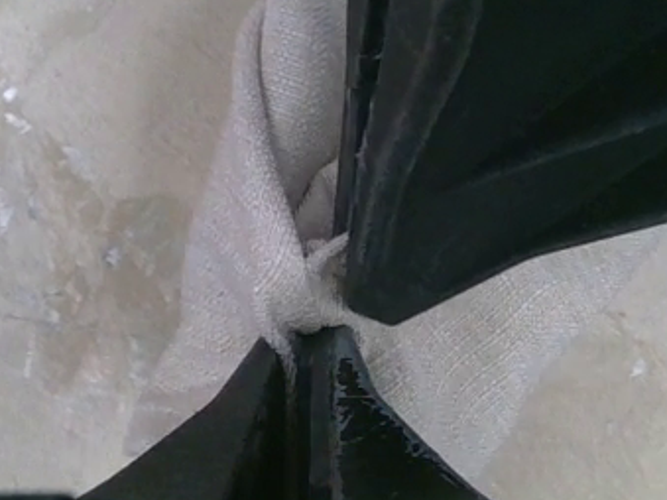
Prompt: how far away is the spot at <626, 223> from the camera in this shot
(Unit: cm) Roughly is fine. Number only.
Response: 12

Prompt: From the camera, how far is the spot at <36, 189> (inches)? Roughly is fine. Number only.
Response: 7

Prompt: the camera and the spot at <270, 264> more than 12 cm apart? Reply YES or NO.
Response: YES

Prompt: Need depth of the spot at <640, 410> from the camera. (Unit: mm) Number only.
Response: 201

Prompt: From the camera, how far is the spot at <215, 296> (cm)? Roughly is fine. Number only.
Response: 17

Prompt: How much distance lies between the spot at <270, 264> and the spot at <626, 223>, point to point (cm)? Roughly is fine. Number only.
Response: 6

